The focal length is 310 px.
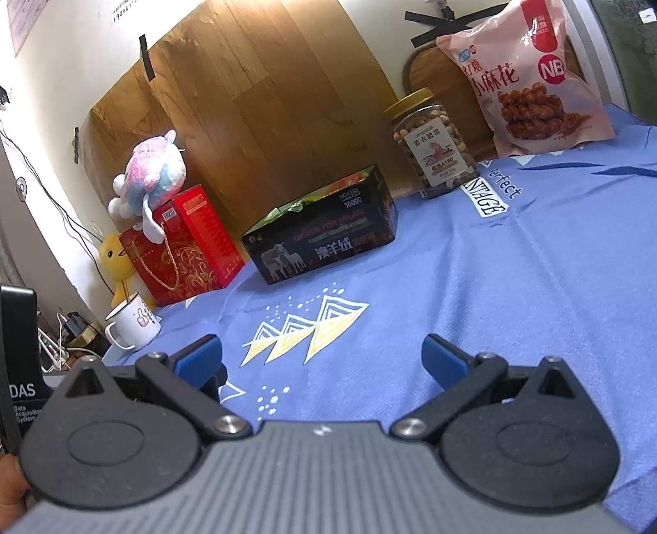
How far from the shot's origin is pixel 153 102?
51.4cm

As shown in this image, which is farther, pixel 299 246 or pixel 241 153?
pixel 241 153

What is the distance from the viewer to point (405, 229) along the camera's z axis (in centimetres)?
38.0

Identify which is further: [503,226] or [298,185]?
[298,185]

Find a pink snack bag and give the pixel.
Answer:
(530, 77)

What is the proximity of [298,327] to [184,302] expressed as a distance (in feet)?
1.115

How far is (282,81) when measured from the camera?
462 millimetres

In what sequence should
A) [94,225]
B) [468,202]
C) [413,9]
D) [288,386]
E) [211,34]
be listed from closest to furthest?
[288,386], [468,202], [413,9], [211,34], [94,225]

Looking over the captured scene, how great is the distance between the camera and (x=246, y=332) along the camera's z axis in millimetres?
340

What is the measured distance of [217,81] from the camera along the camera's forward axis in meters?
0.477

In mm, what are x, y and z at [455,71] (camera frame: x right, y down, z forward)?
(221, -321, 397)

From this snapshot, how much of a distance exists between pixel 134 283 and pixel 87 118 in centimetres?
45.2

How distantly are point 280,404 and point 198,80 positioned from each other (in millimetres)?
575

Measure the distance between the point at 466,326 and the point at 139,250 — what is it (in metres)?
0.603

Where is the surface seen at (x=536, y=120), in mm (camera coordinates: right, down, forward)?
(298, -200, 312)

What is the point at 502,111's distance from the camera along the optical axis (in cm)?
35.3

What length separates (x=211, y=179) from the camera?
588mm

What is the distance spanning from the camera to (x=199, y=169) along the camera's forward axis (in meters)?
0.581
